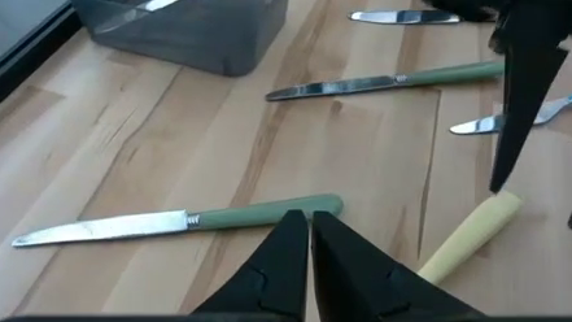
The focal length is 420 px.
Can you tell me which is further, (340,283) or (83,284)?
(83,284)

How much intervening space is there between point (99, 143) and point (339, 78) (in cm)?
21.2

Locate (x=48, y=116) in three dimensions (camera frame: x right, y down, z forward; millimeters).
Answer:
(-199, -37, 342)

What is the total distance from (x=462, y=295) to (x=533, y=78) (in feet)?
0.46

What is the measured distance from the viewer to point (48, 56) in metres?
0.39

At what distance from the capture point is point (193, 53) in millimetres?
371

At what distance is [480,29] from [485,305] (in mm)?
295

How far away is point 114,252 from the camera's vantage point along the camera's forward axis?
0.27 meters

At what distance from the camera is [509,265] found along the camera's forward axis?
27.3cm

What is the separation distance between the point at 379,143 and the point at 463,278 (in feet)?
0.38

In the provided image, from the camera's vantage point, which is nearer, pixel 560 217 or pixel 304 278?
pixel 304 278

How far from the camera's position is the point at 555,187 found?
31.2cm

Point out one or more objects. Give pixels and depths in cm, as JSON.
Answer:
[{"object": "green-handled knife", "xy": [191, 222], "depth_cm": 28.1}]

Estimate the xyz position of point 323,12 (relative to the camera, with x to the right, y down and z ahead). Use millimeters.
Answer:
(40, -158, 446)

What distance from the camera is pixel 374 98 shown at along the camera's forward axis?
14.40 inches

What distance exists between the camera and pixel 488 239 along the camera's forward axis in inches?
11.05

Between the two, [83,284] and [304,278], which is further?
[83,284]

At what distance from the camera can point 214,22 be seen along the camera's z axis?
340 mm
